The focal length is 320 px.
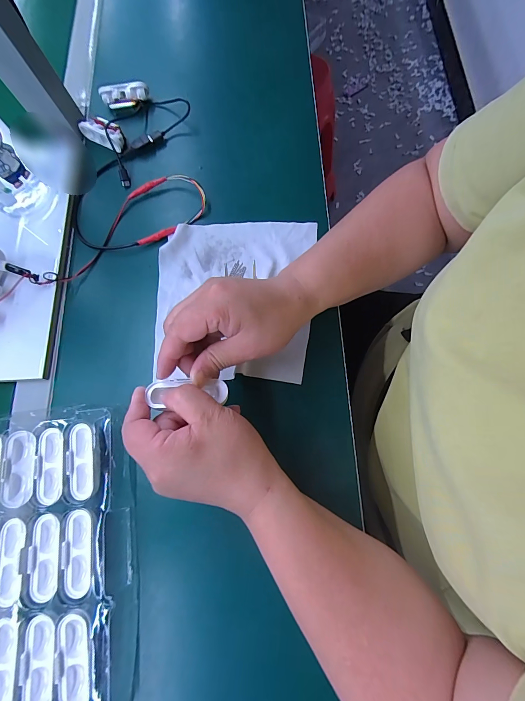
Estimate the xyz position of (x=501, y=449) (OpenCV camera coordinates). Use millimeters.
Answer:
(129, 53, 175)

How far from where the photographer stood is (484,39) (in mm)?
1025

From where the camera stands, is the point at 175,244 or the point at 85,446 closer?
the point at 85,446

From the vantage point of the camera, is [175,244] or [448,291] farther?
[175,244]

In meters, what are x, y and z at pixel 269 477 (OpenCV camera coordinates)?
(0.005, 0.090, 0.230)

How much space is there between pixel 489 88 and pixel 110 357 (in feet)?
5.201

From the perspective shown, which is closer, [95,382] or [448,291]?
[448,291]

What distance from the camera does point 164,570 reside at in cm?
28.2

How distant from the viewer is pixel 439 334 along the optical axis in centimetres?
23.2

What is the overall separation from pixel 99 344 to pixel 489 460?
13.99 inches

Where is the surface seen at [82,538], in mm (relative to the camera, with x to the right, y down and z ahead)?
(-156, 163, 281)

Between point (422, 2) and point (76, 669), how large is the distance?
204.1 cm

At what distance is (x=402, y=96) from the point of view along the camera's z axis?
1216 mm

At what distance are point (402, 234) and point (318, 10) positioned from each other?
157.3cm

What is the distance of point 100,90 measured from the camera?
0.407 meters

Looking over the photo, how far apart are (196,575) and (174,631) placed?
4.2cm

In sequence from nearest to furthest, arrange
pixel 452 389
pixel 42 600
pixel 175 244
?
pixel 452 389, pixel 42 600, pixel 175 244

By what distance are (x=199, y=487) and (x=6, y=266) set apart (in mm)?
309

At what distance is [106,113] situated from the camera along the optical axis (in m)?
0.421

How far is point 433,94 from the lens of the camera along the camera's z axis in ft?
3.961

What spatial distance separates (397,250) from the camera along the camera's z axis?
11.92 inches

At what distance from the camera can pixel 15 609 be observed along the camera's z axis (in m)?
0.266

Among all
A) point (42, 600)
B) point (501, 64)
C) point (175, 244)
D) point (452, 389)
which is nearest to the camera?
point (452, 389)
